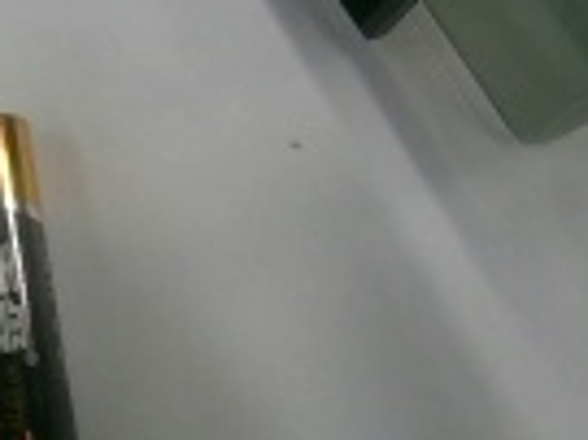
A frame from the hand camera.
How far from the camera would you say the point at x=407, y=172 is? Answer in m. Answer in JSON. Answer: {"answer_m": 0.138}
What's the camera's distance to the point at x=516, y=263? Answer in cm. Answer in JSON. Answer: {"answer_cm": 13.9}
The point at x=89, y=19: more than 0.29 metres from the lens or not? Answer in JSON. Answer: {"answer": false}
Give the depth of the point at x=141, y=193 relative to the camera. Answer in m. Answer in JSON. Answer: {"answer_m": 0.131}
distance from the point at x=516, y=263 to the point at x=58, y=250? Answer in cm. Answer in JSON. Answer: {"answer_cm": 6.4}
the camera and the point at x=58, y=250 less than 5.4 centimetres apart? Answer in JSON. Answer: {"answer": false}
